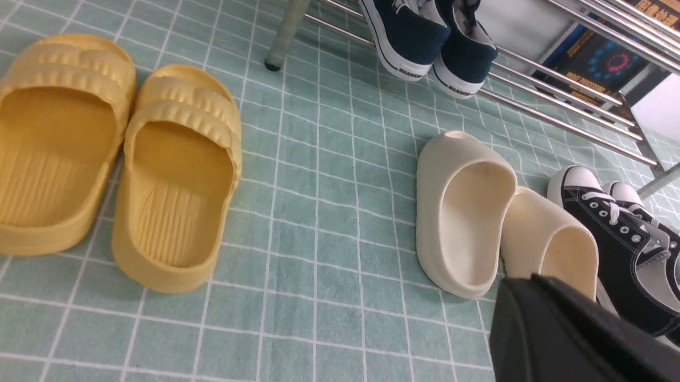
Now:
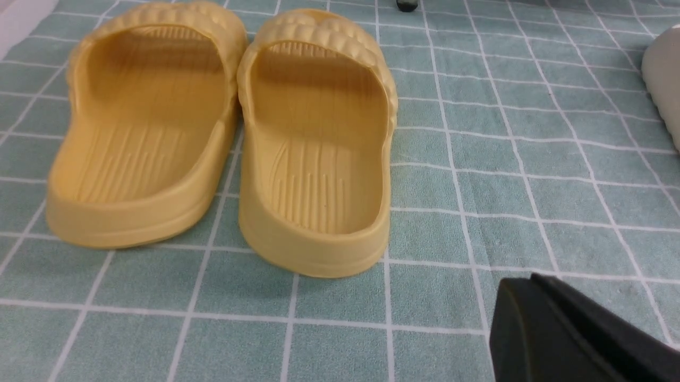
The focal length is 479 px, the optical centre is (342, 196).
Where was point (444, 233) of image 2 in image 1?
[253, 265]
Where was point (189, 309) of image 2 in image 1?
[69, 302]
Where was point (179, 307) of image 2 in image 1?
[62, 300]
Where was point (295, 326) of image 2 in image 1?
[141, 320]
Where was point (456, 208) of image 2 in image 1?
[265, 248]
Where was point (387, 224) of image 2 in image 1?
[215, 259]
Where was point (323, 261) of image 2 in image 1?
[166, 282]
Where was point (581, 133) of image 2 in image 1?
[362, 202]
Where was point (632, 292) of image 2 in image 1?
[354, 315]
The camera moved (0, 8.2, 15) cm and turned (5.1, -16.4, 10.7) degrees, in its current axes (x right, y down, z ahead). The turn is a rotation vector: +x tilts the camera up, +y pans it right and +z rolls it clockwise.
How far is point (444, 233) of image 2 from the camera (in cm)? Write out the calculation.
Match in image 1: (253, 265)
Lens distortion: small
With the camera's turn undone = (253, 265) rotated by (-5.1, 16.4, -10.7) degrees = (409, 311)
Shift in y = 311 - 233 = 78 px
Pixels from centre = 311 - 196 = 115 px
Depth = (focal length × move down - pixels from centre × move ahead) / shift = (479 × 8.2 - 115 × 15) / 78 = (3927.8 - 1725) / 78 = 2202.8 / 78 = 28.2 cm
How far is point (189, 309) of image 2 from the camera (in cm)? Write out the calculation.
Match in image 1: (69, 302)
Lens distortion: small
With the camera's turn undone = (69, 302) rotated by (-5.1, 16.4, -10.7) degrees = (249, 368)
Shift in x = 249 - 189 = 60 px
Pixels from centre = 249 - 342 = -93 px
Depth = (focal length × move right - pixels from centre × move ahead) / shift = (479 × 0 - (-93) × 15) / 60 = (0 - (-1395)) / 60 = 1395 / 60 = 23.2 cm
